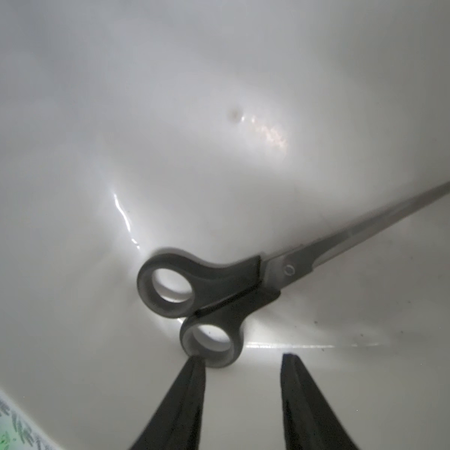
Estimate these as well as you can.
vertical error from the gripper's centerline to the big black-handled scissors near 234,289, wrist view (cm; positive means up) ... 0.9
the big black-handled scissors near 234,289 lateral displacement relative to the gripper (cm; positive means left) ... 0.4
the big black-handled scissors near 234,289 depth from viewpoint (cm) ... 12.0
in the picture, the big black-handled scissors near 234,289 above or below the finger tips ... above
